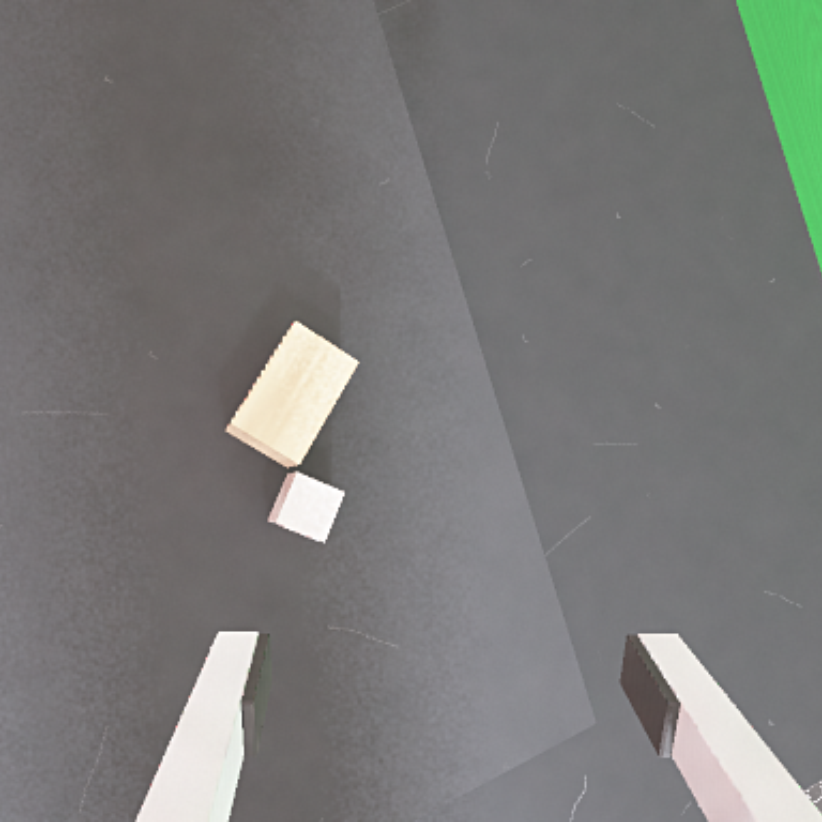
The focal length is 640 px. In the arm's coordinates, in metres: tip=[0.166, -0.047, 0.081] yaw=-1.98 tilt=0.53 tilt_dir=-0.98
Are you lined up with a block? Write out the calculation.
Block: at (307, 506)
Going straight down, the gripper lands at: (313, 583)
Offset right in the image ≈ -0.007 m
Offset up in the image ≈ 0.030 m
Image right, in the arm's axes = (cos(yaw), sin(yaw)) = (cos(-1.98), sin(-1.98)) = (-0.398, -0.917)
Image up, in the arm's axes = (-sin(yaw), cos(yaw)) = (0.917, -0.398)
Move = offset right × image right + offset up × image up = -0.007 × (-0.398, -0.917) + 0.030 × (0.917, -0.398) = (0.030, -0.006) m
Target = tip + move = (0.166, -0.047) + (0.030, -0.006) = (0.196, -0.053) m
Length of the move = √(0.030² + (-0.006)²) = 0.031 m
Lined up (within 0.02 m)? 0.031 ≥ 0.02, so no
